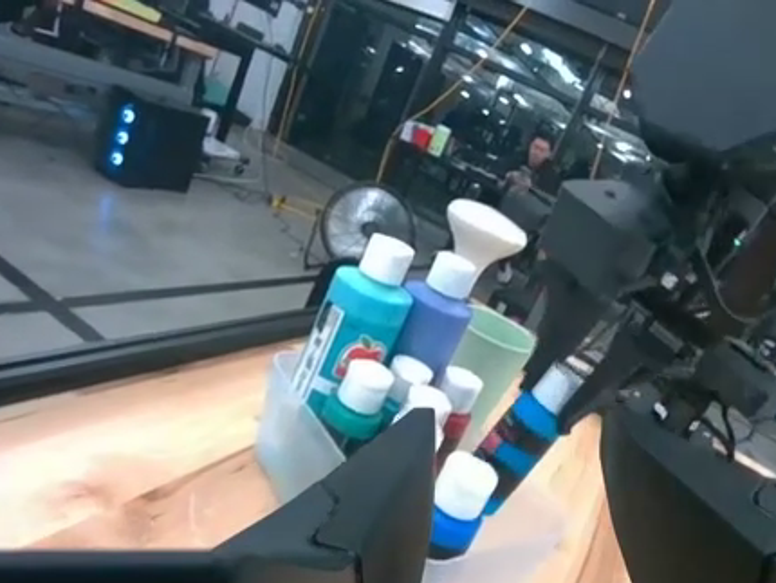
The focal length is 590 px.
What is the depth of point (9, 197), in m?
2.51
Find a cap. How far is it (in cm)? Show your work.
Location: (468, 479)
Endpoints: (448, 515), (479, 458)
Apparent size = √((479 − 448)² + (515 − 458)²) = 65 px
Actual size ≈ 3.1 cm
Distance from the camera = focal length × actual size / apparent size = 590 × 3.1 / 65 = 28.1 cm
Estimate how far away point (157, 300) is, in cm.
229.6
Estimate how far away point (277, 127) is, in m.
4.76
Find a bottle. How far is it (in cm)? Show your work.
Location: (365, 309)
Endpoints: (330, 394), (393, 239)
Apparent size = √((393 − 330)² + (394 − 239)²) = 167 px
Actual size ≈ 9.8 cm
Distance from the camera = focal length × actual size / apparent size = 590 × 9.8 / 167 = 34.6 cm
